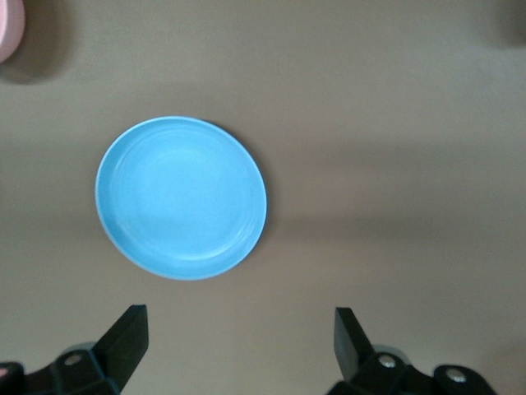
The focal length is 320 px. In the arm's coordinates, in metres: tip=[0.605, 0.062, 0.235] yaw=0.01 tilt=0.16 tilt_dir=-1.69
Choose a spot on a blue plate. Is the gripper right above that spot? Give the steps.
Blue plate: pixel (182, 197)
Spot straight below the gripper: (257, 198)
Gap right in the picture ≈ -0.092 m
Gap up in the picture ≈ 0.000 m
Picture right, in the arm's axes = (cos(yaw), sin(yaw)) = (cos(0.01), sin(0.01)) = (1.000, 0.010)
Picture up, in the arm's axes = (-sin(yaw), cos(yaw)) = (-0.010, 1.000)
Move = gap right × picture right + gap up × picture up = -0.092 × (1.000, 0.010) + 0.000 × (-0.010, 1.000) = (-0.092, -0.001) m
Target = tip + move = (0.605, 0.062) + (-0.092, -0.001) = (0.513, 0.061) m
Length of the move = √((-0.092)² + (-0.001)²) = 0.092 m
Lined up (within 0.02 m)? 0.092 ≥ 0.02, so no
